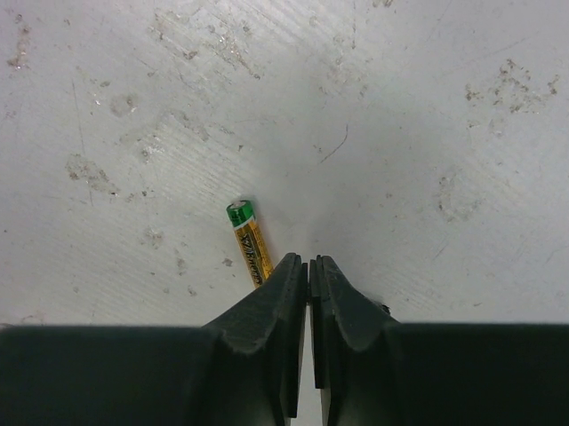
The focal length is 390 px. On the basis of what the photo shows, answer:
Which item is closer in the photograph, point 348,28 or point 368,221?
point 348,28

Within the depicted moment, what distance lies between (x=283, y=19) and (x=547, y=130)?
4.56 inches

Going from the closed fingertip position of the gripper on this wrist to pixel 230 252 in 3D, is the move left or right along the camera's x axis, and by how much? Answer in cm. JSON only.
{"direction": "left", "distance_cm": 3.2}

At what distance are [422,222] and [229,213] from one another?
8.3cm

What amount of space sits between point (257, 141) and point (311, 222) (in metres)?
0.041

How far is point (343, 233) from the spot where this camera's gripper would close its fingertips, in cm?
2.7

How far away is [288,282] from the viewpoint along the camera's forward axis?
0.109 meters

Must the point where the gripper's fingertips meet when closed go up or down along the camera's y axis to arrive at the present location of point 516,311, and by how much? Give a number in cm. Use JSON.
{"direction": "down", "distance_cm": 3.1}

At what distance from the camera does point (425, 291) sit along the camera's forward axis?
6.99 inches

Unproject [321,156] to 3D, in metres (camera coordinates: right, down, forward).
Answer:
(0.015, -0.023, 0.157)

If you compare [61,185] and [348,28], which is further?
[61,185]

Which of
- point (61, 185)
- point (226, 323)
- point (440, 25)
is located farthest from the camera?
point (61, 185)

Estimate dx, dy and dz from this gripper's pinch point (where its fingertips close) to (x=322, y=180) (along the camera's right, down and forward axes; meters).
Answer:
(0.007, -0.031, 0.011)

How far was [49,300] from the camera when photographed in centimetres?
18.1

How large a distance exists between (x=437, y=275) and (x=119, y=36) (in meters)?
0.164

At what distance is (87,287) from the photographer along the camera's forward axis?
0.179 metres

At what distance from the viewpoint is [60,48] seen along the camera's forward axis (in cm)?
14.5

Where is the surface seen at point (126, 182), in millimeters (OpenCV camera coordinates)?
(-64, -12, 162)

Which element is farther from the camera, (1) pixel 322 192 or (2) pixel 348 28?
(1) pixel 322 192

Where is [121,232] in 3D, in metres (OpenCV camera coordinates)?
(-0.069, 0.008, 0.169)

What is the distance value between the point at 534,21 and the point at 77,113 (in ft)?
0.583

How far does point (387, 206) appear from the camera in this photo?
0.164 metres

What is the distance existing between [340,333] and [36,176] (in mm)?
147

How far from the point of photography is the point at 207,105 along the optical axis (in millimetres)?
151

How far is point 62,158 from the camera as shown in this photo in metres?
0.159

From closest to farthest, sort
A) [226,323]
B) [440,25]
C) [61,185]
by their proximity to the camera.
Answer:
[226,323] < [440,25] < [61,185]

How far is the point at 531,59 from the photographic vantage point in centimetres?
14.2
